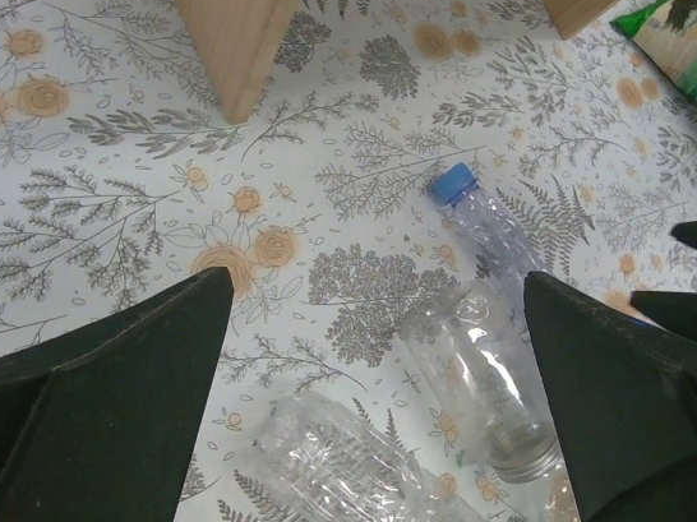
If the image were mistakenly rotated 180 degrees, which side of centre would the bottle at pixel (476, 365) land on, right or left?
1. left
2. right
1
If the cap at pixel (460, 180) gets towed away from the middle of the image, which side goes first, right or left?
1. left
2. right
2
